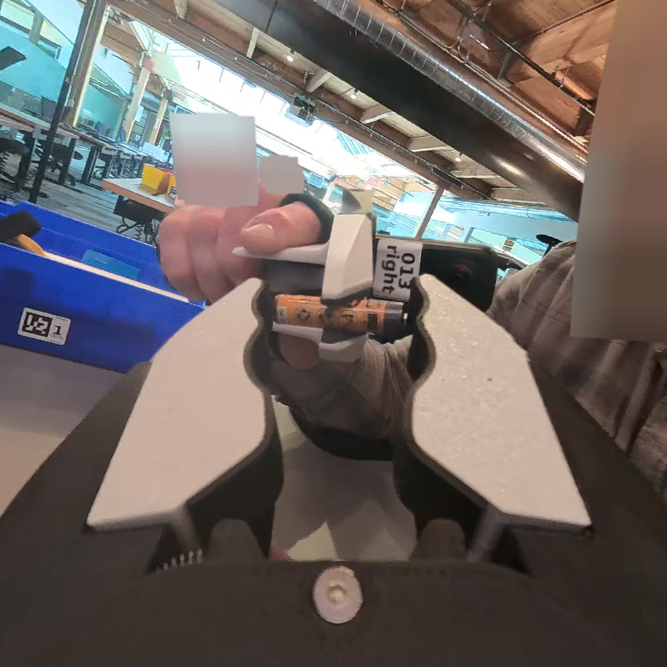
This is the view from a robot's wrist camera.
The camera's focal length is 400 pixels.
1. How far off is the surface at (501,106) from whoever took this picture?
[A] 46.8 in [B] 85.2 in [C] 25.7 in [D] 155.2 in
D
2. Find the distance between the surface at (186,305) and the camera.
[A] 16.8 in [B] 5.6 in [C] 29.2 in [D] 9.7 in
A
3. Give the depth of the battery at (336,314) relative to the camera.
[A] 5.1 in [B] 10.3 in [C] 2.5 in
A
